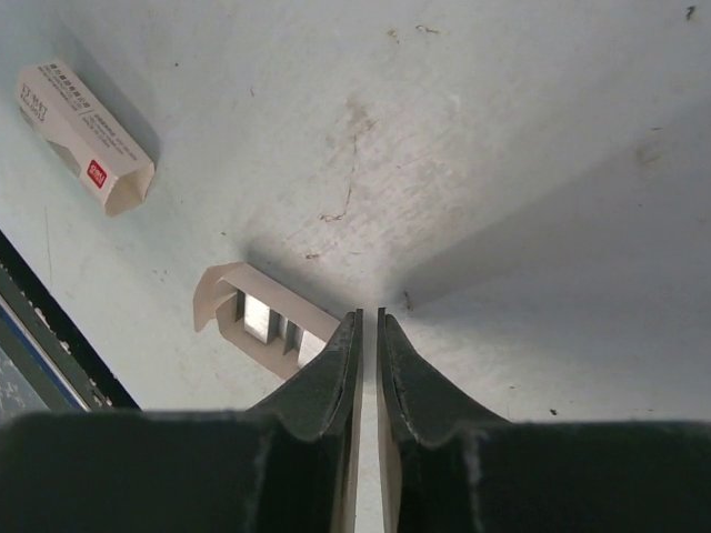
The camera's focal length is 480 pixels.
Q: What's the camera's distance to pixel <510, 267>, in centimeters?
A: 12.5 cm
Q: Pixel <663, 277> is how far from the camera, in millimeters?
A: 105 mm
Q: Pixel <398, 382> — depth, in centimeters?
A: 8.9 cm
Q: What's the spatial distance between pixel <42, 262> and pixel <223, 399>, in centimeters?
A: 15.1 cm
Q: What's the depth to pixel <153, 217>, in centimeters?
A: 20.8 cm
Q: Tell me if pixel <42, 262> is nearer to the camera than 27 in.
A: Yes
